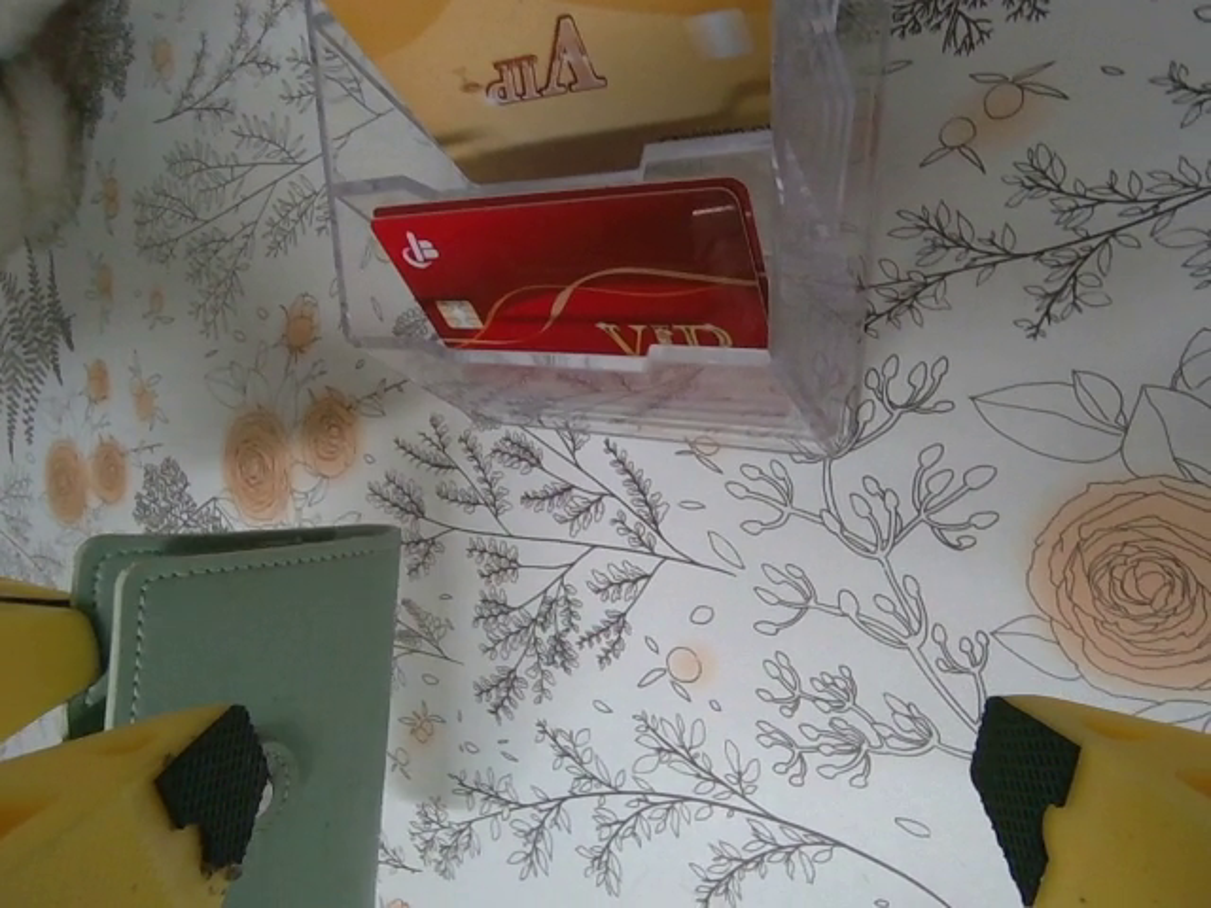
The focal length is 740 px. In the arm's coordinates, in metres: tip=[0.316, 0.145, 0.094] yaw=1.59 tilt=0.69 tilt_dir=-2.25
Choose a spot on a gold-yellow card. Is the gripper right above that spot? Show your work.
Gold-yellow card: pixel (532, 89)
Going straight down, the gripper lands at: (813, 607)
Gap right in the picture ≈ -0.040 m
Gap up in the picture ≈ 0.107 m
Picture right, in the arm's axes = (cos(yaw), sin(yaw)) = (cos(1.59), sin(1.59)) = (-0.019, 1.000)
Picture up, in the arm's axes = (-sin(yaw), cos(yaw)) = (-1.000, -0.019)
Move = gap right · picture right + gap up · picture up = -0.040 · (-0.019, 1.000) + 0.107 · (-1.000, -0.019) = (-0.106, -0.042) m
Goal = tip + move = (0.316, 0.145) + (-0.106, -0.042) = (0.210, 0.103) m
Length of the move = √((-0.106)² + (-0.042)²) = 0.114 m
Lined up (within 0.02 m)? 0.114 ≥ 0.02, so no
